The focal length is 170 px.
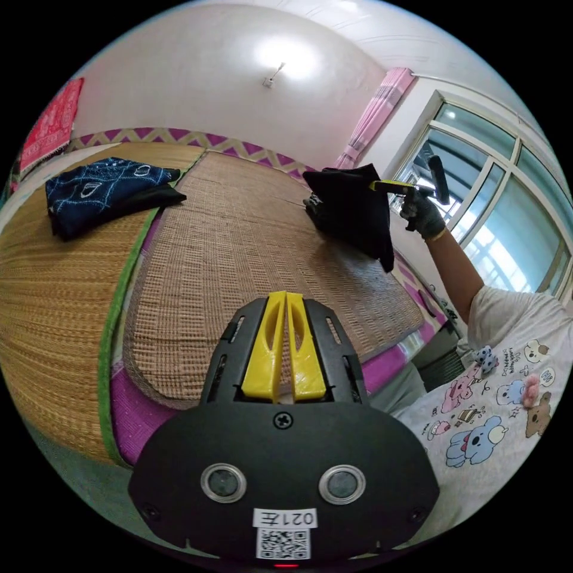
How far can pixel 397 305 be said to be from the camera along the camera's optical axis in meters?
0.577

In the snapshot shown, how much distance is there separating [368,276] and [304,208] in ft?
1.666

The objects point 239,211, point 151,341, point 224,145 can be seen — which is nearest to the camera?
point 151,341

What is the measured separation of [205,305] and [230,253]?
0.150 meters

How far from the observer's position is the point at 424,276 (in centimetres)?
112.7

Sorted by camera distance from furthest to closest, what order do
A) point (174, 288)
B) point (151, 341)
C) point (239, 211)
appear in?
point (239, 211)
point (174, 288)
point (151, 341)

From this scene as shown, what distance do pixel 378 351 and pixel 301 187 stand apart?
1.381 m

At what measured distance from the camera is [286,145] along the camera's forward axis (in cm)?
146.6

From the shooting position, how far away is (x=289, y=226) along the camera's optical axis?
22.80 inches

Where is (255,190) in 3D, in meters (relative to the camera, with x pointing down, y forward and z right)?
(-0.491, 0.725, -0.171)

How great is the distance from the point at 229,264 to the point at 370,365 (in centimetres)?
38.5

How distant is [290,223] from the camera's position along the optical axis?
604 millimetres

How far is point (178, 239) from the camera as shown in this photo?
311 millimetres

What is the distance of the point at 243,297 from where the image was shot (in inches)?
11.62

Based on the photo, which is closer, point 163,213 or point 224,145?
point 163,213

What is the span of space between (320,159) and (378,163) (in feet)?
2.321

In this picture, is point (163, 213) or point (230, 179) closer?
point (163, 213)

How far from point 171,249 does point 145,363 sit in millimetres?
231

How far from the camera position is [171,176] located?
0.352 metres

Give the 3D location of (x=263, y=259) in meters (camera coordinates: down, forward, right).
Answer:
(-0.075, 0.391, -0.063)

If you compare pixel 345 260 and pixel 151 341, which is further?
pixel 345 260

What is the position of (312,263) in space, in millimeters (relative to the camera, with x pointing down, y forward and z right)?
(-81, 476, 64)

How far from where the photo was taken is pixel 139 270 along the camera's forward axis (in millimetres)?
221
